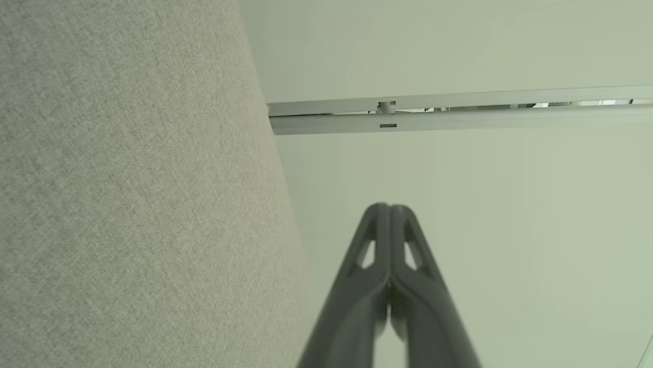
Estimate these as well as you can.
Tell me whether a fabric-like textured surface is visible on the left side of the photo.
Yes, a greyish, fabric-like surface fills the left side.
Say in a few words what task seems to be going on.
Unclear; the gripper is holding nothing
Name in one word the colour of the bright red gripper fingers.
Grey
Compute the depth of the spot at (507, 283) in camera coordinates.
about 1014 mm
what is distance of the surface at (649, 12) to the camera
about 606 mm
